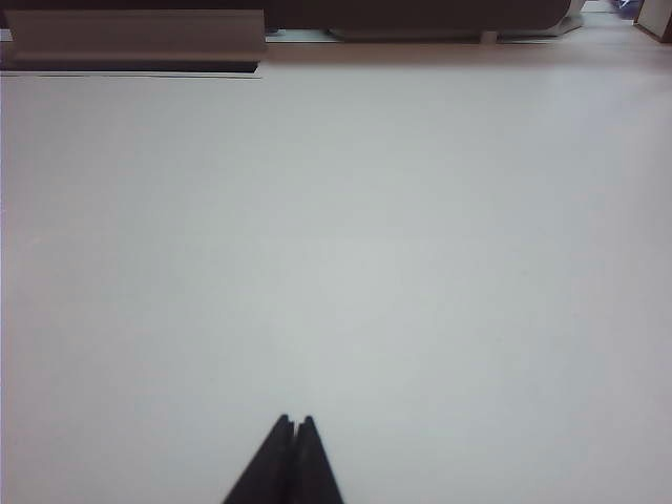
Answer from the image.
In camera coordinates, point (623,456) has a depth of 0.206 m.
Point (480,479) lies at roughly 0.198 m from the camera.
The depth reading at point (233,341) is 0.257 m.
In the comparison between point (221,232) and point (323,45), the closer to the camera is point (221,232).
